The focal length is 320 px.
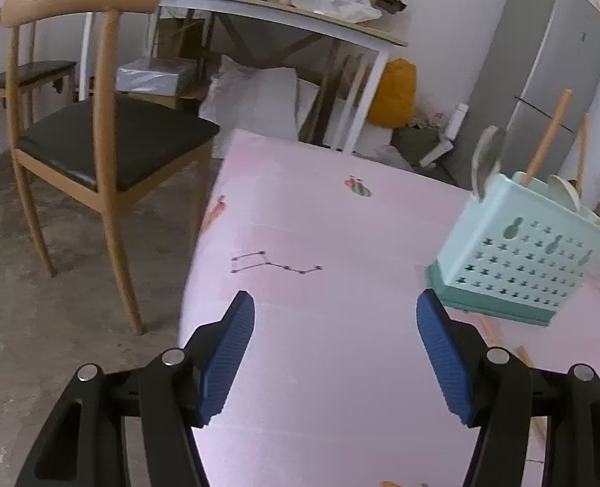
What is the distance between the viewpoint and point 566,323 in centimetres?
30.3

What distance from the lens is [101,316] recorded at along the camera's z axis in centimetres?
66.4

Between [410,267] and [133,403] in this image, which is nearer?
[133,403]

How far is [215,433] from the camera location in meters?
0.160

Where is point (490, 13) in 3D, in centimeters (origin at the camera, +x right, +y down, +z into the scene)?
(130.4, -161.7, 145.3)

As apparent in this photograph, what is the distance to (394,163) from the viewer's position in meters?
1.355

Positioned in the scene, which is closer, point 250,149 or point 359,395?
point 359,395

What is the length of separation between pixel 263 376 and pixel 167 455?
0.505ft

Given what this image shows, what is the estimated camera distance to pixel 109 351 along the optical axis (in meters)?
0.607

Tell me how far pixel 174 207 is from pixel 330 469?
3.486 feet

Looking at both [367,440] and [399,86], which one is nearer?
[367,440]

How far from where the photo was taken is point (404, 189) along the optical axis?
1.594ft

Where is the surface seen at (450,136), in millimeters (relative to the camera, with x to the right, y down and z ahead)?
(1044, -745, 1921)

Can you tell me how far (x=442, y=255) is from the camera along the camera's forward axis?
301mm

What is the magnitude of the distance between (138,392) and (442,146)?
2.245 metres

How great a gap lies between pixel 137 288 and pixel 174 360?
81.4cm

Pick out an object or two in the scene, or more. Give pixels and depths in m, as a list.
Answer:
- pink table (335, 220): 0.360 m
- cluttered white desk (284, 16): 0.736 m
- grey fridge (550, 72): 1.176 m
- mint-green basket (523, 260): 0.247 m
- wooden chair (94, 139): 0.347 m

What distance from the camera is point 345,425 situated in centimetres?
17.8
